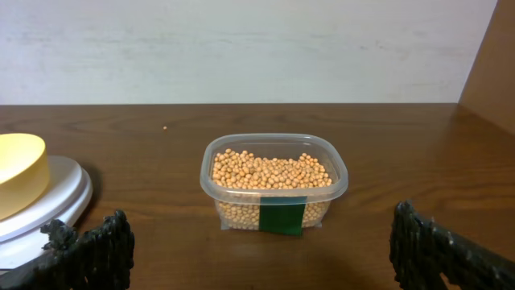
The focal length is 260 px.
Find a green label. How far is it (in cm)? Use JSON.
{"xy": [279, 217], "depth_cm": 27.7}
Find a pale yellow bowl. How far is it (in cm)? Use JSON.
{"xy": [24, 164], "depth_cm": 27.0}
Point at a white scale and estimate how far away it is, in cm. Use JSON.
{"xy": [61, 204], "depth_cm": 28.6}
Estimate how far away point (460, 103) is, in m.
0.648
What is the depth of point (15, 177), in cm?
24.8
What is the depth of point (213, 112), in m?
0.580
